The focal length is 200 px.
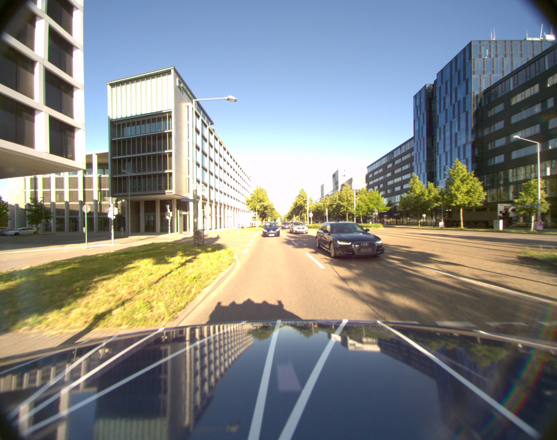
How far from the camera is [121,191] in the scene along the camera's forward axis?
37415mm

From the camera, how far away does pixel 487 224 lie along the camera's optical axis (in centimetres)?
2983

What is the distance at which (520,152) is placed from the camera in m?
36.6

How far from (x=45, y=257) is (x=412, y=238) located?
25.0 metres

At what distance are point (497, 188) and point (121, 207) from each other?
8644cm

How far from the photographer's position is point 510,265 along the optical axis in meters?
6.46

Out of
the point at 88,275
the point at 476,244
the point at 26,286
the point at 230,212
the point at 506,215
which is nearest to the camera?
the point at 26,286

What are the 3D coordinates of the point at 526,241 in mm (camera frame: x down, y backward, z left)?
(1310, -13449, -16978)

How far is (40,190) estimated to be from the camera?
5089 centimetres

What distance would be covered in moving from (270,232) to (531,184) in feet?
99.2

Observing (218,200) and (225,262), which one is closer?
(225,262)

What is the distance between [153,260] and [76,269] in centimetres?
252

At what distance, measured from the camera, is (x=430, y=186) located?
39.8 meters

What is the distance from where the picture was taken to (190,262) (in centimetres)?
811

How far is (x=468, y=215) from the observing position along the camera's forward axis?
32.4m

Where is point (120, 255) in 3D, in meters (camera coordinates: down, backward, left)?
(1.85, -10.81, 8.77)

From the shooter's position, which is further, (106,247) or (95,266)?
(106,247)

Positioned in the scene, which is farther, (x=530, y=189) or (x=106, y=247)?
(x=530, y=189)

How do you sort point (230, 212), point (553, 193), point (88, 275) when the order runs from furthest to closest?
point (230, 212)
point (553, 193)
point (88, 275)

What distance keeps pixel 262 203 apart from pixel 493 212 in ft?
136

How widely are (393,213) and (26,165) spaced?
85.8m

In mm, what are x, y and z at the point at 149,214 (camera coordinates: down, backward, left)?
(-1759, -42074, 28082)

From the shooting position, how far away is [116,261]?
8655 millimetres
